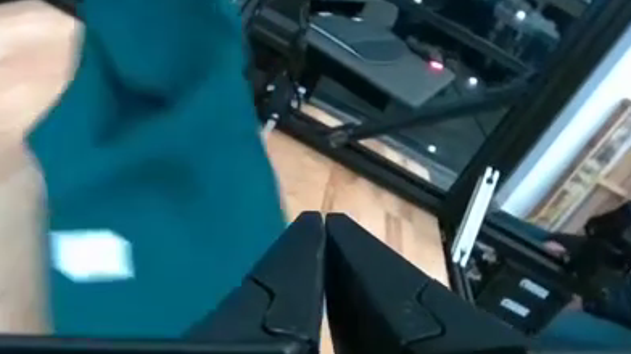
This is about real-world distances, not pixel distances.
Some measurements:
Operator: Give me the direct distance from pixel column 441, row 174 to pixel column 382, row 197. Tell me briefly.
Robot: Roughly 17.1 cm in a straight line.
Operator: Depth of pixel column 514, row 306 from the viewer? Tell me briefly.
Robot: Close to 86.2 cm.
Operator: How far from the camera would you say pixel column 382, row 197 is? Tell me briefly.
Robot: Pixel column 382, row 197 sits about 80.3 cm away.
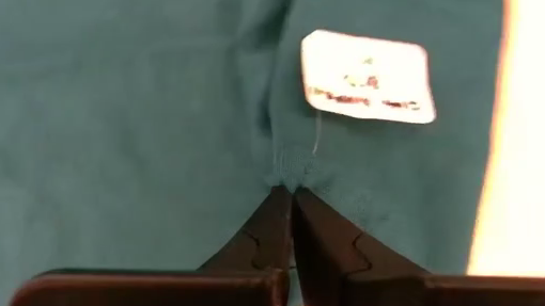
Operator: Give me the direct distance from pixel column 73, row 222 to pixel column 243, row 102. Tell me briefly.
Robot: Roughly 8.7 cm in a straight line.
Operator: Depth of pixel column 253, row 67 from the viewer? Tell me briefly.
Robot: Close to 14.5 cm.
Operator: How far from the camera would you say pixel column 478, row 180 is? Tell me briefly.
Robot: Pixel column 478, row 180 sits about 15.1 cm away.
